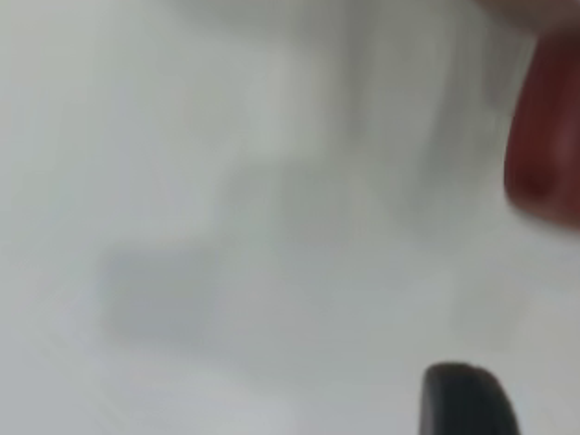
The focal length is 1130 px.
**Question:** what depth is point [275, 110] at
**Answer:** roughly 252 mm

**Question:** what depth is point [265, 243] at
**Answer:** roughly 261 mm

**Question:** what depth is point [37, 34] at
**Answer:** roughly 251 mm

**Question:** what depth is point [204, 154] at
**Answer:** roughly 256 mm

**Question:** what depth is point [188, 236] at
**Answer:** roughly 262 mm

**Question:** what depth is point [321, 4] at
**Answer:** roughly 245 mm

